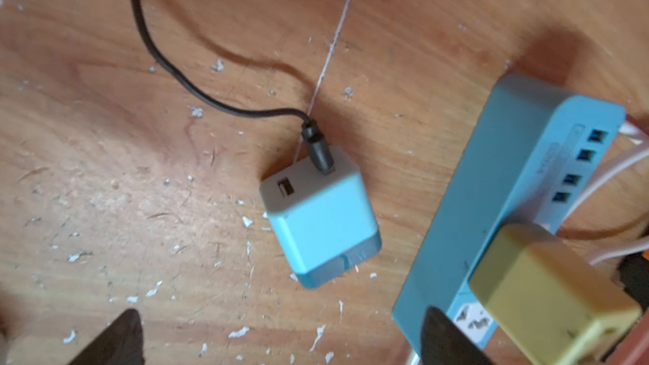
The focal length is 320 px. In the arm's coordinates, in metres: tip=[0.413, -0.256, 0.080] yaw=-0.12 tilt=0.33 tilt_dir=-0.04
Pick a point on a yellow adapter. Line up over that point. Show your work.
Yellow adapter: at (560, 310)
Where the gripper would land: (237, 205)
Gap right in the image ≈ 0.113 m
Gap up in the image ≈ -0.025 m
Image right, in the arm's axes = (cos(yaw), sin(yaw)) = (cos(-0.12), sin(-0.12)) = (0.993, -0.120)
Image up, in the arm's axes = (-sin(yaw), cos(yaw)) = (0.120, 0.993)
Move = gap right * image right + gap up * image up = 0.113 * (0.993, -0.120) + (-0.025) * (0.120, 0.993) = (0.109, -0.038) m
New position = tip + move = (0.413, -0.256) + (0.109, -0.038) = (0.522, -0.294) m
Distance to move = sqrt(0.109^2 + (-0.038)^2) = 0.115 m
Already lined up (within 0.02 m)? 0.115 >= 0.02, so no
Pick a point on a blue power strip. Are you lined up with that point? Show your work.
Blue power strip: at (544, 132)
Where the gripper would land: (237, 205)
Gap right in the image ≈ 0.128 m
Gap up in the image ≈ 0.030 m
Image right, in the arm's axes = (cos(yaw), sin(yaw)) = (cos(-0.12), sin(-0.12)) = (0.993, -0.120)
Image up, in the arm's axes = (-sin(yaw), cos(yaw)) = (0.120, 0.993)
Move = gap right * image right + gap up * image up = 0.128 * (0.993, -0.120) + 0.030 * (0.120, 0.993) = (0.131, 0.014) m
New position = tip + move = (0.413, -0.256) + (0.131, 0.014) = (0.544, -0.242) m
Distance to move = sqrt(0.131^2 + 0.014^2) = 0.132 m
Lined up (within 0.02 m)? 0.132 >= 0.02, so no
